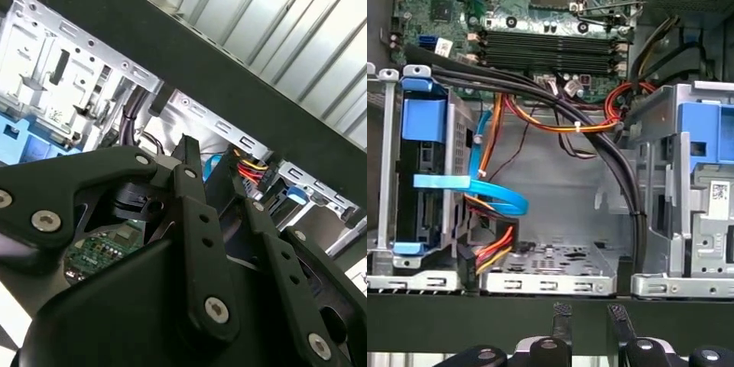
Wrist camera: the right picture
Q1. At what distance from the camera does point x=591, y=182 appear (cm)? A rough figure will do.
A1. From the lens, point x=591, y=182 is about 40 cm away.

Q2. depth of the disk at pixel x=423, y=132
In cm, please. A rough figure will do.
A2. The disk at pixel x=423, y=132 is at a depth of 24 cm.

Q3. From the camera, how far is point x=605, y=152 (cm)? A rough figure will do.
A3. The estimated depth of point x=605, y=152 from the camera is 30 cm.

